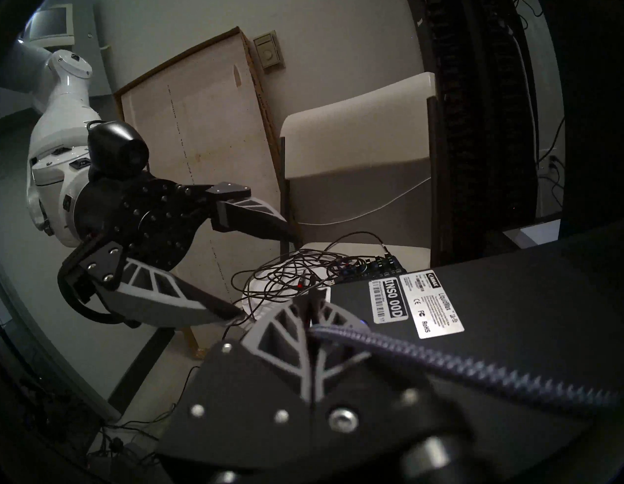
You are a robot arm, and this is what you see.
How much distance separates the camera from pixel (85, 136)? [inches] Tell me briefly.

Estimated at 9.0 in.

Which of pixel (259, 372) and pixel (168, 98) is at the greater distance from the camera? Tell me briefly.

Pixel (168, 98), I'd say.

What's the depth of pixel (249, 41) in this frame? [inches] Tell me briefly.

Estimated at 30.3 in.

Let me know the depth of pixel (217, 173). [inches] Tell me briefly.

That's 34.1 in.

From where this photo was taken, how far away is pixel (475, 71)? [inches] Tell me briefly.

That's 25.2 in.

What's the distance from my viewpoint to pixel (196, 134)? [inches] Tell me briefly.

That's 32.8 in.

